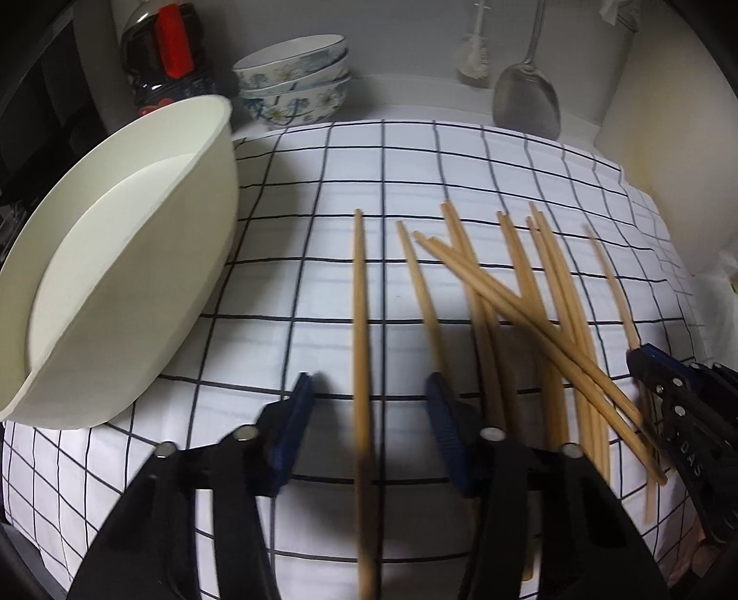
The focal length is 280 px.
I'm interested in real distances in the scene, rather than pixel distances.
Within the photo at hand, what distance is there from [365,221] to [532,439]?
163mm

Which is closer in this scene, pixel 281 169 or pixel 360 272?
pixel 360 272

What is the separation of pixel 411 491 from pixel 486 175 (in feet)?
0.768

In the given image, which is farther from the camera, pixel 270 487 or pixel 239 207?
pixel 239 207

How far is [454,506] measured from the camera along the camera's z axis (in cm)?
10.0

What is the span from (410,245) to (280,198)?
4.13 inches

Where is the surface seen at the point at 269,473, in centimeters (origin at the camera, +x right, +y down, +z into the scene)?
(-2.8, 4.6, 6.6)

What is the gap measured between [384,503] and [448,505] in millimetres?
29

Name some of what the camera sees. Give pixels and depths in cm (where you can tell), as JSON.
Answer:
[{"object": "brush", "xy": [471, 56]}, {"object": "dark sauce bottle", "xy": [162, 56]}, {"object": "white checked cloth", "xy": [300, 277], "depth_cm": 15.9}, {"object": "metal spatula", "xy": [526, 102], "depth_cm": 20.9}, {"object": "cream plastic basin", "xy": [116, 277]}]

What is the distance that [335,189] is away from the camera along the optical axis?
0.651 feet

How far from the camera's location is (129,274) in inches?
2.88

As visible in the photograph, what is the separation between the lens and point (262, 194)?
19.9 cm

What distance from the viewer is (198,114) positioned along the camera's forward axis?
163mm

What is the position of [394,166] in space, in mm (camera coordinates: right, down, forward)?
(20, -115, 208)

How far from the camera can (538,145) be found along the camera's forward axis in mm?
214

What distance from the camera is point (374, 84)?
27.8cm

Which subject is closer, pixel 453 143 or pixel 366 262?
pixel 366 262

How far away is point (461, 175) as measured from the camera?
208 millimetres
